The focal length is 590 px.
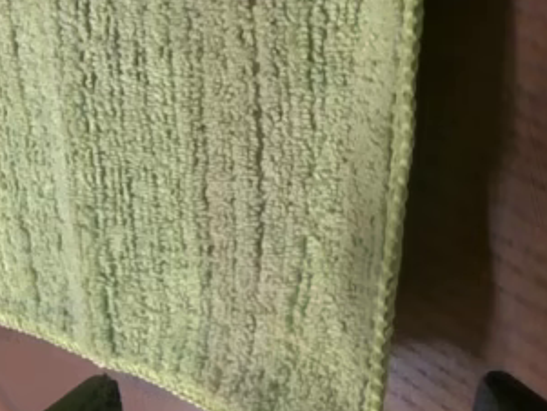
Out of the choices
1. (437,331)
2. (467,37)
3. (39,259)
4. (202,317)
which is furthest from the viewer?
(39,259)

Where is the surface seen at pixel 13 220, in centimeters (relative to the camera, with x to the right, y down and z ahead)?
(-7.7, 0.5, 17.8)

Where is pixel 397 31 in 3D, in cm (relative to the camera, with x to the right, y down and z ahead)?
(2.0, -2.9, 9.7)

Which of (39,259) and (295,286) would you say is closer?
(295,286)

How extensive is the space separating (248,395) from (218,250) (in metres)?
0.035

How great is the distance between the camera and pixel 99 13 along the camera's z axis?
140mm

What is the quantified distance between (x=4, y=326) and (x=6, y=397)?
3.8cm

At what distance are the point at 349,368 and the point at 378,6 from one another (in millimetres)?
69

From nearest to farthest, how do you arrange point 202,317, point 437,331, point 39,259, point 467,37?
point 467,37
point 437,331
point 202,317
point 39,259

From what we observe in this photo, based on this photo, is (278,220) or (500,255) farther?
(278,220)

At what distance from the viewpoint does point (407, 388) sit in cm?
13.1

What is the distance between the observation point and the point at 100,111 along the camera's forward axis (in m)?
0.147

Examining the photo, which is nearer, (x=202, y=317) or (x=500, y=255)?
(x=500, y=255)

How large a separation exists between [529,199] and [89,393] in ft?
0.266

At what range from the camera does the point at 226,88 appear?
0.130 metres

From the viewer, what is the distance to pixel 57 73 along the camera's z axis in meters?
0.150

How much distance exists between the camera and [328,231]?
124 mm

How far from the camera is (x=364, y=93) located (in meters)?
0.110

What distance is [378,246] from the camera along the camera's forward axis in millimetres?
109

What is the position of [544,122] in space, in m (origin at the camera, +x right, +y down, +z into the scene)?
(0.047, -0.014, 0.101)

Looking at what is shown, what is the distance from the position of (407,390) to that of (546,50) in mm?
77

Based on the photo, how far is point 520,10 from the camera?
0.097m
